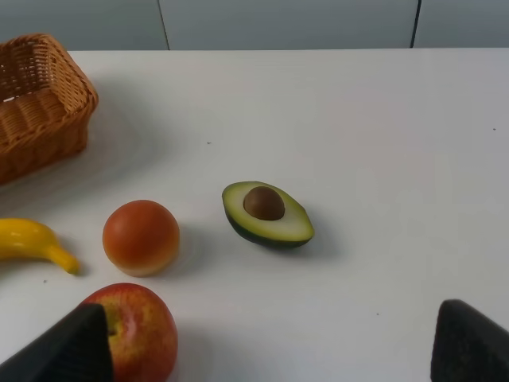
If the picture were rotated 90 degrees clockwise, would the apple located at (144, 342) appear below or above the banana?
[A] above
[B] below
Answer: [B]
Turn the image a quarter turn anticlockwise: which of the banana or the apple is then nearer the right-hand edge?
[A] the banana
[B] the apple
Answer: [B]
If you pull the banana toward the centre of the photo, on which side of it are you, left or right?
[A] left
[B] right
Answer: [B]
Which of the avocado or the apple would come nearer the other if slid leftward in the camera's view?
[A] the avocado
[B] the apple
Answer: [A]
